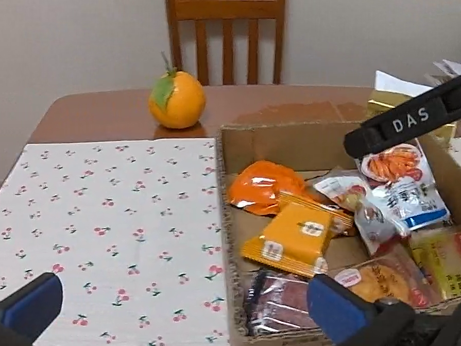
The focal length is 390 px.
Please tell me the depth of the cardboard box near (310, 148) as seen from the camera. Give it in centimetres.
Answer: 41.8cm.
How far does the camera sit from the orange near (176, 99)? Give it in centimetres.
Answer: 50.9cm.
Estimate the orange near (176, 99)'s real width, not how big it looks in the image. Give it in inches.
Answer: 3.0in.
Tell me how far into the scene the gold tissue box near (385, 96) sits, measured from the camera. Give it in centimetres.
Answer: 48.6cm.
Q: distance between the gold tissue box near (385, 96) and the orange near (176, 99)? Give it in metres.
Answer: 0.299m.
